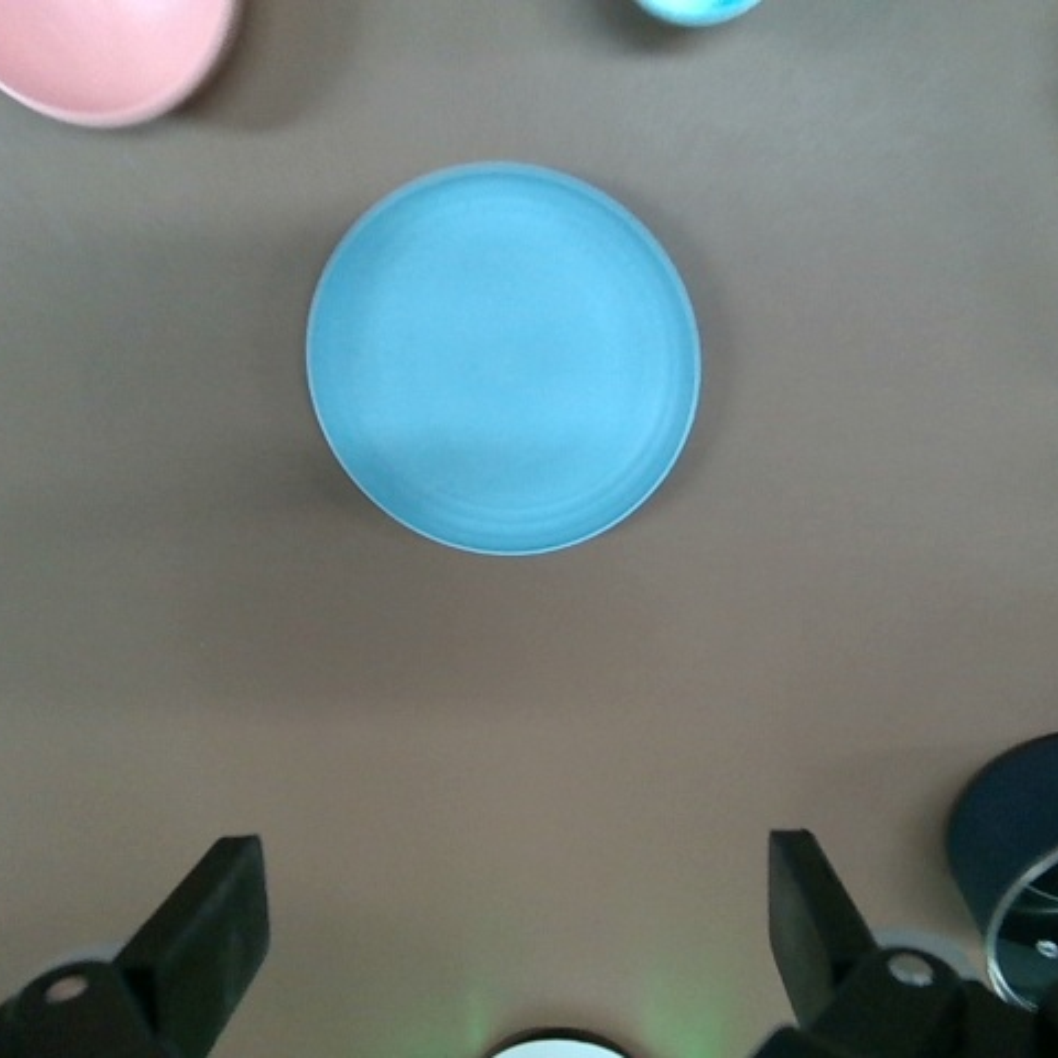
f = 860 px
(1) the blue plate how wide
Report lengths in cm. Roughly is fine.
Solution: 20
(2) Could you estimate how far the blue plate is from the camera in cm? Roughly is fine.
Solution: 45
